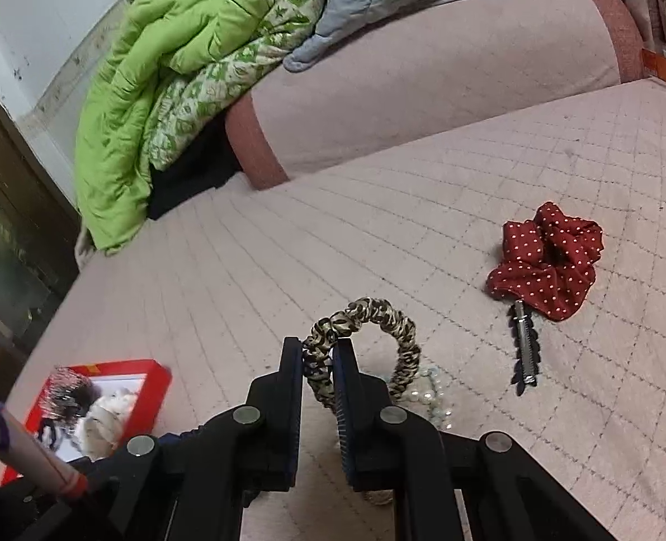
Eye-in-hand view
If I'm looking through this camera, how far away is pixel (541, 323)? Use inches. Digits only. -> 7.7
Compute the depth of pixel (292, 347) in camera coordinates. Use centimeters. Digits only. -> 11.6
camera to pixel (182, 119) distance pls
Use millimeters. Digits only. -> 556
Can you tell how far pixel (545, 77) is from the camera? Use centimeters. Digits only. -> 38.5
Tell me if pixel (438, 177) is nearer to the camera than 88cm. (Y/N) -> Y
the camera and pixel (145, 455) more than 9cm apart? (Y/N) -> N
